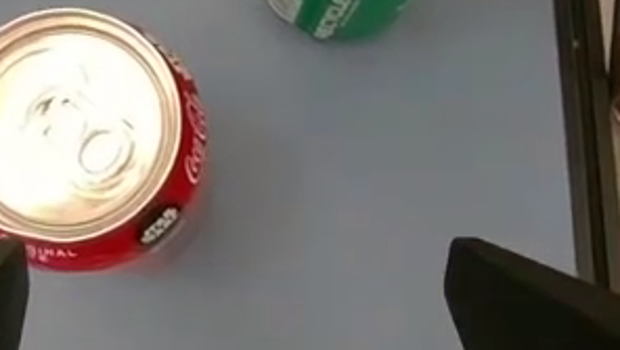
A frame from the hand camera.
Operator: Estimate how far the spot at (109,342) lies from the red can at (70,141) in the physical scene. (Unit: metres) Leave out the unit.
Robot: 0.134
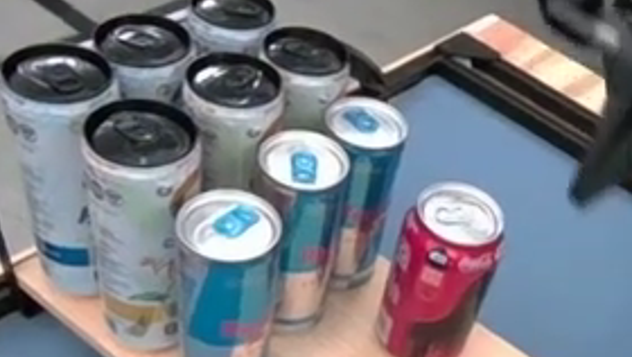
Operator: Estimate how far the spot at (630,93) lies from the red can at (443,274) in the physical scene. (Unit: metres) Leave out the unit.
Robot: 0.152
